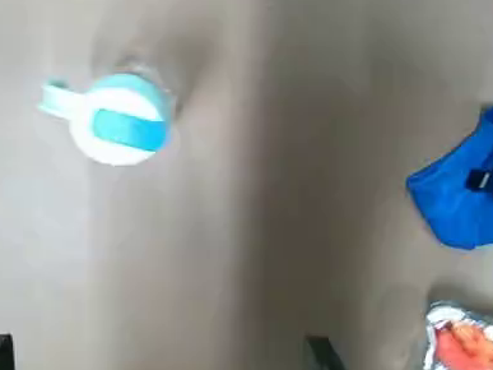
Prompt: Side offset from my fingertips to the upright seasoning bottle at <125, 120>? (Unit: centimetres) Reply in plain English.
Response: It comes to 3.7 cm left.

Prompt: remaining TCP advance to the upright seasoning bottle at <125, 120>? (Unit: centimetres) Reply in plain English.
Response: Roughly 18.6 cm.

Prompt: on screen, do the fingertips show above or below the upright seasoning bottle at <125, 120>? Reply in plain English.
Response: In the photo, the fingertips are below the upright seasoning bottle at <125, 120>.

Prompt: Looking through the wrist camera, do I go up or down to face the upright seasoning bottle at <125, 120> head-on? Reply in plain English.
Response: It has to go up to point at the upright seasoning bottle at <125, 120>.

